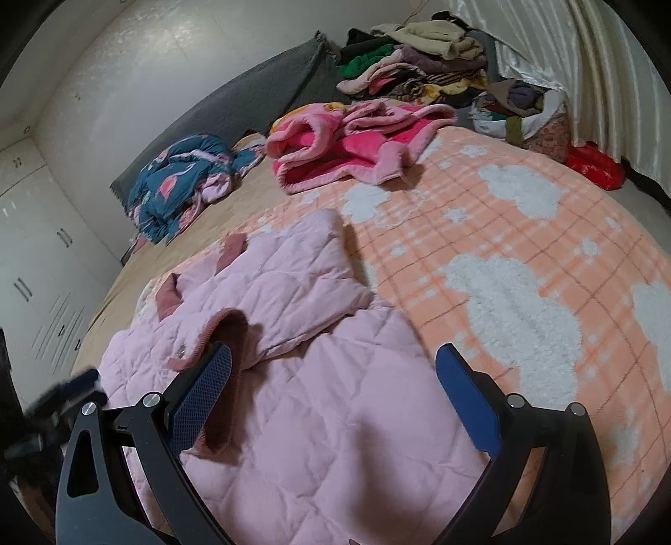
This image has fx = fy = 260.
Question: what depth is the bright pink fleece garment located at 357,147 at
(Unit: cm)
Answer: 49.4 cm

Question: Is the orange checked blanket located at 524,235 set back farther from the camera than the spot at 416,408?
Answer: Yes

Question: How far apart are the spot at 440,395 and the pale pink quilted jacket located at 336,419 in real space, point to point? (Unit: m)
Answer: 0.074 m

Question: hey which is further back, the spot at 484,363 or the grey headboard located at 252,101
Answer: The grey headboard located at 252,101

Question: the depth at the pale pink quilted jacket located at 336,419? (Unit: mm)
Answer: 161 mm

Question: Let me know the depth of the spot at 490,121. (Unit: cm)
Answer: 93.4 cm

